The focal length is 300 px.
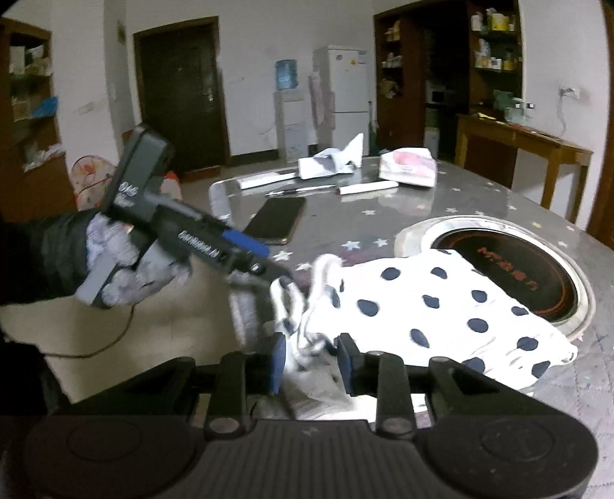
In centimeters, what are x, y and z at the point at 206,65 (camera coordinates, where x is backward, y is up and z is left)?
(-296.8, 229.7, 123.6)

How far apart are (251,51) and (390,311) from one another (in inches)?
150.72

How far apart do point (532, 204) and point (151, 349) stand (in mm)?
1449

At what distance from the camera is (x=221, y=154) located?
3550mm

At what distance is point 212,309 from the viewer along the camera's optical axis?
4.366 feet

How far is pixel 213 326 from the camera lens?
4.036 ft

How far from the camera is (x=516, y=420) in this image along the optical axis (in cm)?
4.4

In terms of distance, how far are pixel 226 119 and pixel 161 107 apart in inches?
34.62

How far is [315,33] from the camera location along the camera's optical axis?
305.5 cm

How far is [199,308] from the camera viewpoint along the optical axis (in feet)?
4.38

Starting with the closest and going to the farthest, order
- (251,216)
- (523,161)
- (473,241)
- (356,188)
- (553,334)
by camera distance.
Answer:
1. (553,334)
2. (473,241)
3. (251,216)
4. (356,188)
5. (523,161)

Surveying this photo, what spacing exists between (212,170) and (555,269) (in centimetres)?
370.6

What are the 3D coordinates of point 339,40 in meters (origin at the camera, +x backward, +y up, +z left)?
(-3.160, 2.783, -0.411)

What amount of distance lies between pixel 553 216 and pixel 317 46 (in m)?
3.72

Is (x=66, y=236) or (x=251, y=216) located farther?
(x=251, y=216)

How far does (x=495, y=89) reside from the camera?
206.2 centimetres

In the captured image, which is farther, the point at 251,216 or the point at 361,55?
the point at 361,55

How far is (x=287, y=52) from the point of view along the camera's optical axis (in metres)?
3.12

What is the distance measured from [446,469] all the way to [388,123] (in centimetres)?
421.3

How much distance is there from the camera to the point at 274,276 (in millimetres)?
294

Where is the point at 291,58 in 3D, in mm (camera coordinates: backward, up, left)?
(-3162, 2431, 206)

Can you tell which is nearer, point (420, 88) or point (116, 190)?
point (116, 190)

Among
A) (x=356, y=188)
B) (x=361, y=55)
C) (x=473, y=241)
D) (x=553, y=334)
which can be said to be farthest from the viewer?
(x=361, y=55)
